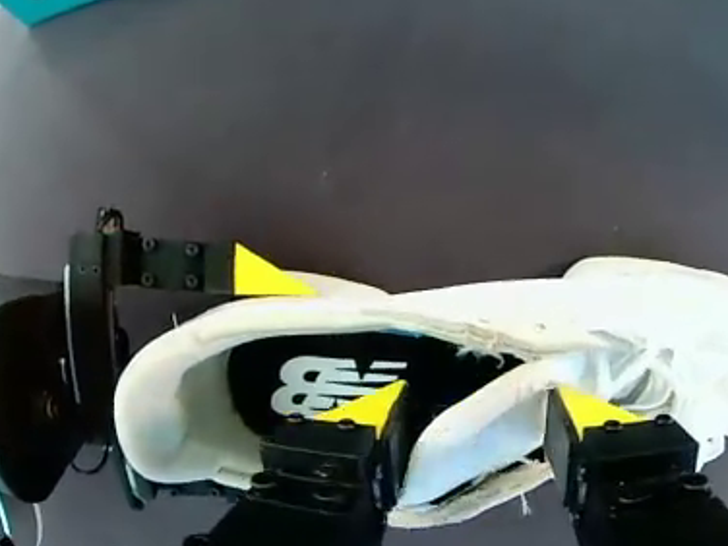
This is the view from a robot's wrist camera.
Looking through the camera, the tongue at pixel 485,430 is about 0.112 m away.
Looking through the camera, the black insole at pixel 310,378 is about 0.173 m away.
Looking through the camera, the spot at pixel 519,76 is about 0.198 m away.
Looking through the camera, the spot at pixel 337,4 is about 0.219 m away.
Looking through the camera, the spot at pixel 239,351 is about 0.174 m away.
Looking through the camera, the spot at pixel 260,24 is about 0.228 m away.
